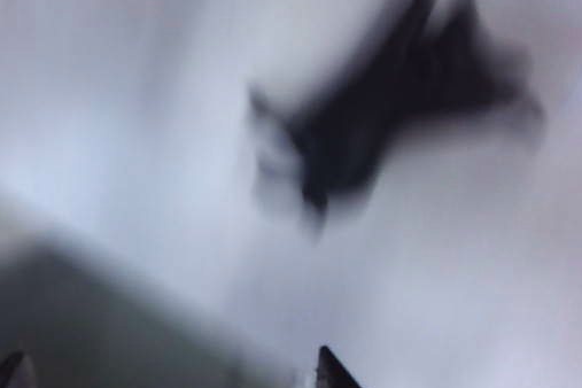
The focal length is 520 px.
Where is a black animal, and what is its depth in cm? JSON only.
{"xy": [424, 72], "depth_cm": 12.0}
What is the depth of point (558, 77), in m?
0.111
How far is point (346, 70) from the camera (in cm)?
12.6
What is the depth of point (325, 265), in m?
0.141
